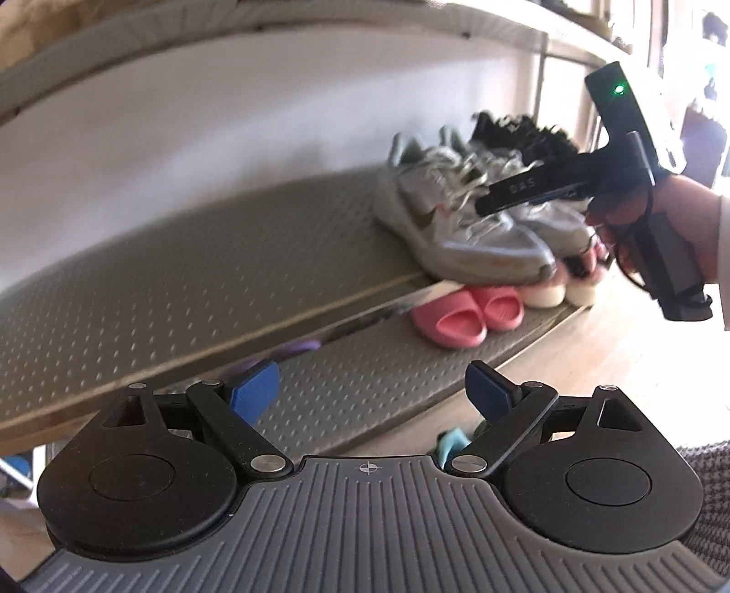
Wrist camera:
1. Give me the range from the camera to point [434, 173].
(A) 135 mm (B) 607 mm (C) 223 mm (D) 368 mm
D
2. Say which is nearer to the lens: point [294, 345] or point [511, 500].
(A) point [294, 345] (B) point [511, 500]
B
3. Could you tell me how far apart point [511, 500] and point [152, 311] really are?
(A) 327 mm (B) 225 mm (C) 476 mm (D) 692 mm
A
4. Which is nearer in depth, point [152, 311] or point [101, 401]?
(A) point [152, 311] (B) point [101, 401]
B
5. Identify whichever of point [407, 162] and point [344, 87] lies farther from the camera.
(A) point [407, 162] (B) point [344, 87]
B
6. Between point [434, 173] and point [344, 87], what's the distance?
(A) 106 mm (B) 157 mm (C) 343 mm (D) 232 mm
D
